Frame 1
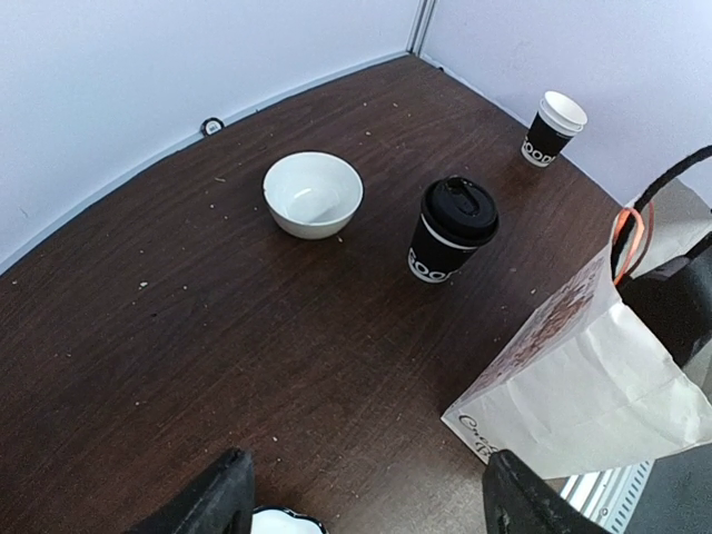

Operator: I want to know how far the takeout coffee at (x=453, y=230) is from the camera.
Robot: That's 14.3 in.
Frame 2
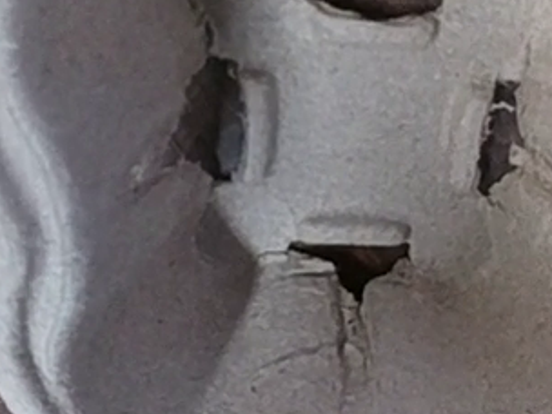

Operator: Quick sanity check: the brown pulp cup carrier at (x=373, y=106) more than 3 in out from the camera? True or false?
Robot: true
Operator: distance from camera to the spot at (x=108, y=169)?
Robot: Looks like 2.9 in.
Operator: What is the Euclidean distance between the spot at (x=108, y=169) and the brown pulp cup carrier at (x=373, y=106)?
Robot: ~1.9 in
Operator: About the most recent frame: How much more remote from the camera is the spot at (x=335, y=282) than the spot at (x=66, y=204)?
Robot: The gap is 1.7 in.
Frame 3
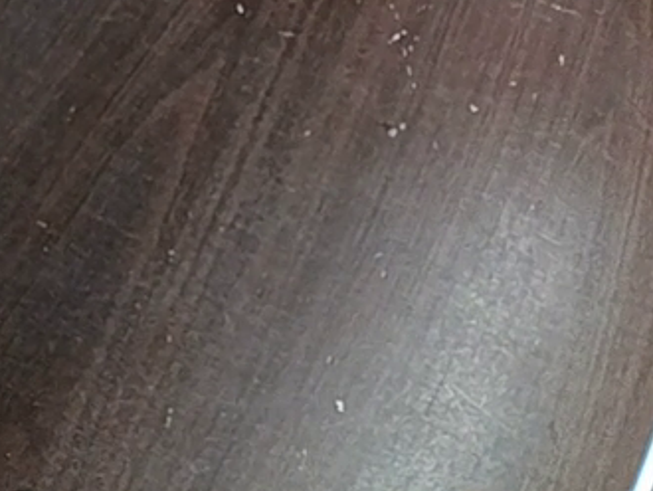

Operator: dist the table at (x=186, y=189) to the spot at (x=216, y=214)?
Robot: Estimated: 0.7 in.
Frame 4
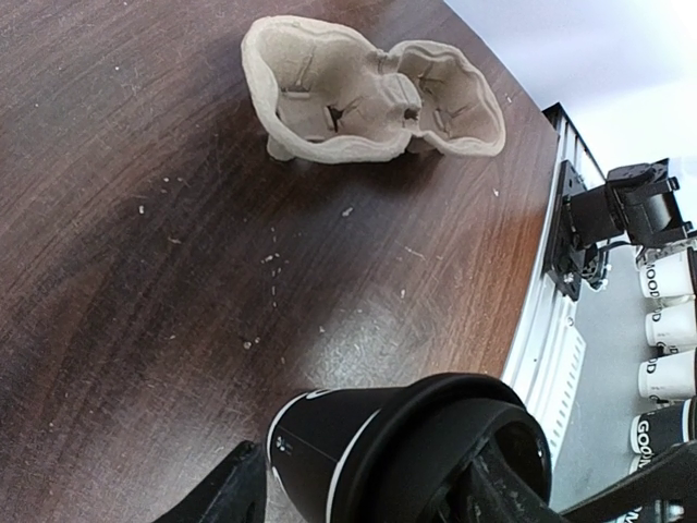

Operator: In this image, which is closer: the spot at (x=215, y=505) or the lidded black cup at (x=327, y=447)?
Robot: It's the spot at (x=215, y=505).
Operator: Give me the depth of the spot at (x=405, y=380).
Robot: It's 9.0 in away.
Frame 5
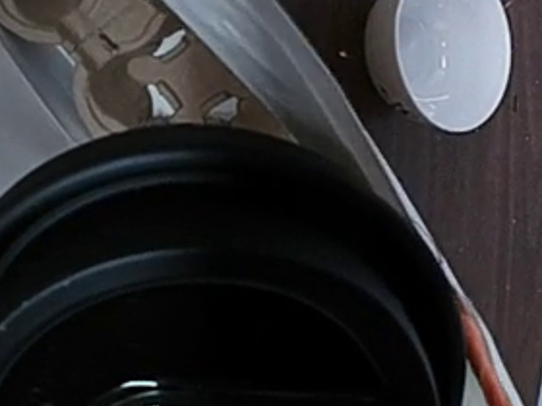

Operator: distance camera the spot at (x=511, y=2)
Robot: Roughly 21.3 in from the viewpoint.
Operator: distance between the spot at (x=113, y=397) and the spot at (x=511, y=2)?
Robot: Straight line: 21.9 in.
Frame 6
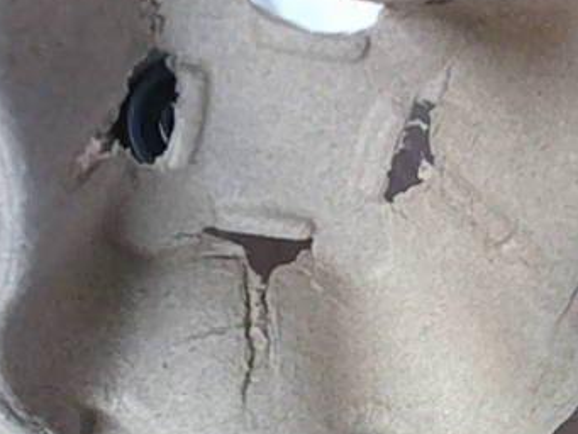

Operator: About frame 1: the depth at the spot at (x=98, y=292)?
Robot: 14.8 in.
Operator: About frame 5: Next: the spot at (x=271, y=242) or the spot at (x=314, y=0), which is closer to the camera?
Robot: The spot at (x=271, y=242) is closest.
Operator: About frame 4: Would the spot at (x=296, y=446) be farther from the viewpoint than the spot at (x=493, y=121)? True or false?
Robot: false
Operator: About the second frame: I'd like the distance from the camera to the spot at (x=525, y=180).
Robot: Looks like 3.8 in.
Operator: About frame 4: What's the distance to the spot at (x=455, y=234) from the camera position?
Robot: Roughly 11.1 in from the viewpoint.
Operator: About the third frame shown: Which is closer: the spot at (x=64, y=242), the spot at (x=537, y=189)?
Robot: the spot at (x=64, y=242)
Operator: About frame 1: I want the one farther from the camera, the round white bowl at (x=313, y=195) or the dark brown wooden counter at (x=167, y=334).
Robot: The round white bowl is more distant.
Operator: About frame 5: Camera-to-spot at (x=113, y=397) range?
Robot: Approximately 3.1 in.
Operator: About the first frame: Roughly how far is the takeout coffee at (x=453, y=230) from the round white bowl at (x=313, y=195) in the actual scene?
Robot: It comes to 7.8 in.
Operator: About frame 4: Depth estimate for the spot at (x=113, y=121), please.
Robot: It's about 6.4 in away.
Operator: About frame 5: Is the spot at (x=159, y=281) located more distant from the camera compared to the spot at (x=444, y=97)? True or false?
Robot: false
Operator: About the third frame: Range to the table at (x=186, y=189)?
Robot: It's roughly 10.7 in from the lens.
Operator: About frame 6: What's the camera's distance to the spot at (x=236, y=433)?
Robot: Roughly 3.4 in from the viewpoint.
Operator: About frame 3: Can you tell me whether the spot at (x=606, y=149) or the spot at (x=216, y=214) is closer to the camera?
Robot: The spot at (x=216, y=214) is nearer.
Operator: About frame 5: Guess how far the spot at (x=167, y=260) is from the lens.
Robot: The camera is 3.0 in from the spot at (x=167, y=260).
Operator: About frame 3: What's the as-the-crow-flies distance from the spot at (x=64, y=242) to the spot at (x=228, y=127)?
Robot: Somewhere around 3.4 in.
